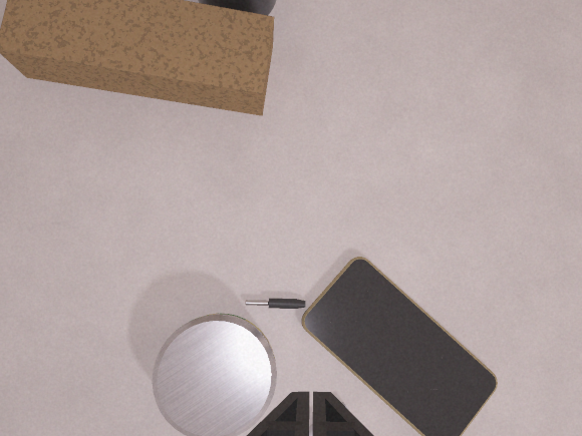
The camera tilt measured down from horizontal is 81 deg.
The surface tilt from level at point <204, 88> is 89 deg.
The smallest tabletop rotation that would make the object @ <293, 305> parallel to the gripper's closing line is 1 deg.
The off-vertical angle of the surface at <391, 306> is 90 deg.
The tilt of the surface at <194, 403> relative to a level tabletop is 0 deg.
